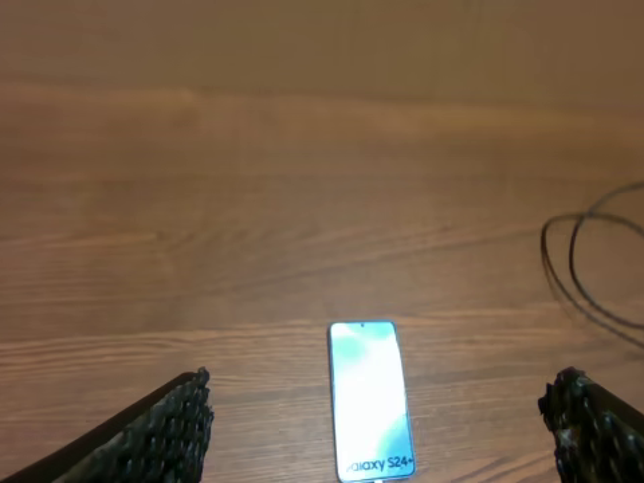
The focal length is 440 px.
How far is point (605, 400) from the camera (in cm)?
7.8
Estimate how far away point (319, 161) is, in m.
0.609
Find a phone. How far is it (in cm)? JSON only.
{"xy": [374, 456], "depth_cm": 41.9}
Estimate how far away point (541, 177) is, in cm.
68.1
